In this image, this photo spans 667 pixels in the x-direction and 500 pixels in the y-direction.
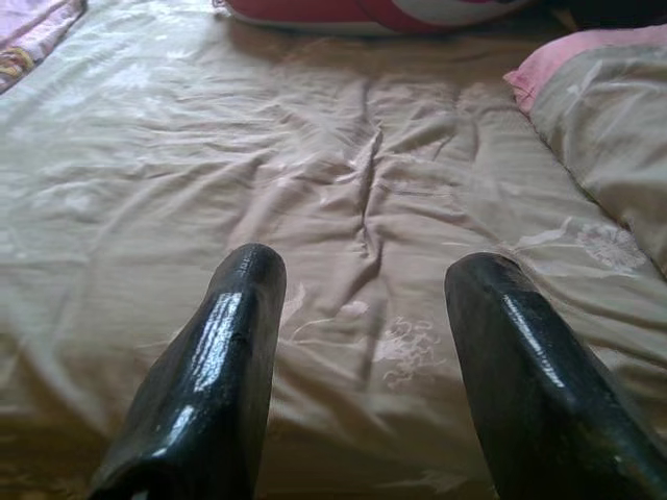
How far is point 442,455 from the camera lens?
0.343m

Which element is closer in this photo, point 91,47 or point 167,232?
point 167,232

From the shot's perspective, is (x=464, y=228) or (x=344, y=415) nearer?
(x=344, y=415)

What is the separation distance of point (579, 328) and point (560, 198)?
0.177 meters

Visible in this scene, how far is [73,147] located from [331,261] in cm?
39.4

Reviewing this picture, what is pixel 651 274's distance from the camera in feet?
1.244

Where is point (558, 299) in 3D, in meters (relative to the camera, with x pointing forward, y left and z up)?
(0.373, -0.201, -0.045)

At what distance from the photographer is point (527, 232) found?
43.1cm

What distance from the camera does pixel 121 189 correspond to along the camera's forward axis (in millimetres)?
485

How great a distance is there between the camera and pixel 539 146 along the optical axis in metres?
0.547

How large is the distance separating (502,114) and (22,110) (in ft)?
2.320

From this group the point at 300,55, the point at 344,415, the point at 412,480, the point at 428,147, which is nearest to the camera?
the point at 344,415

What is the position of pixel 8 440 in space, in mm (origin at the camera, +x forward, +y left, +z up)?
(354, 280, -164)

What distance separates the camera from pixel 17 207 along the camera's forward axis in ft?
1.523

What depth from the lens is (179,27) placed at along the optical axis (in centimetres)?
82.3

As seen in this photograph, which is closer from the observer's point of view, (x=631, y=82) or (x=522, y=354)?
(x=522, y=354)

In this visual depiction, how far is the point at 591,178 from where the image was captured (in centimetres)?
44.8

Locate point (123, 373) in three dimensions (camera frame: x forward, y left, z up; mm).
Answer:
(343, 177, -103)

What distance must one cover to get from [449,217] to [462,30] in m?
0.510

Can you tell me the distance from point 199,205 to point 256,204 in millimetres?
64

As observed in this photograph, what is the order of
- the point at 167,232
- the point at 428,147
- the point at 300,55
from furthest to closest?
the point at 300,55 → the point at 428,147 → the point at 167,232

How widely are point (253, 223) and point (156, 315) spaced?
0.135 meters

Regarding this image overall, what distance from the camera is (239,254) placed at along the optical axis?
0.323 feet
